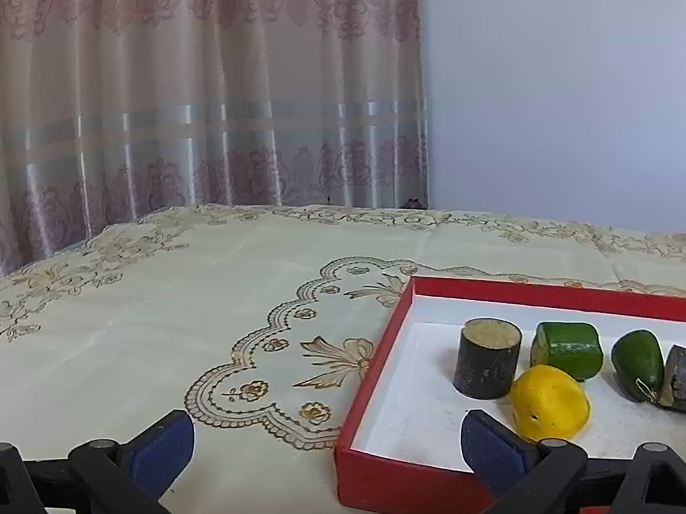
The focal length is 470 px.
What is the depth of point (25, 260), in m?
0.710
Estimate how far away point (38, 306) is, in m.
0.405
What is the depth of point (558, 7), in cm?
94.4
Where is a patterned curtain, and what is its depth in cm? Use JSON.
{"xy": [114, 76], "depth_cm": 77.5}
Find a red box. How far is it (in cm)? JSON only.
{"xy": [376, 388], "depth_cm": 23.5}
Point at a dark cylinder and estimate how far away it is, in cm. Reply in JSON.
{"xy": [488, 358], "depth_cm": 23.5}
